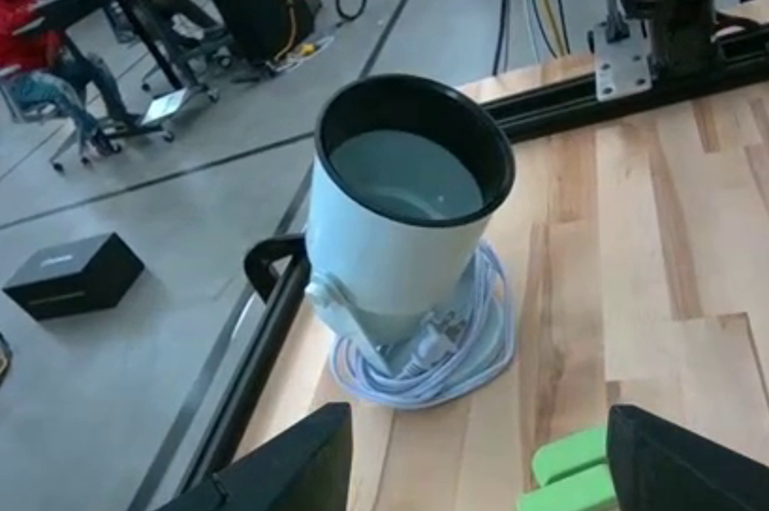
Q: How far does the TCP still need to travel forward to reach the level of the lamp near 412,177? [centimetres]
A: About 31.8 cm
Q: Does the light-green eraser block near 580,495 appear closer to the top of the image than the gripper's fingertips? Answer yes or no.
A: No
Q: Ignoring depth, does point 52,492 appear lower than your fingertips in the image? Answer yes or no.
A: Yes
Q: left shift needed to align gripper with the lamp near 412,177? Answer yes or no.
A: Yes
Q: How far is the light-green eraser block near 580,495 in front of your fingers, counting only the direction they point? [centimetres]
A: About 17.7 cm
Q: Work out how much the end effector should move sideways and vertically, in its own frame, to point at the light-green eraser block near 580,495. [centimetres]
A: 7.2 cm right, 14.2 cm down
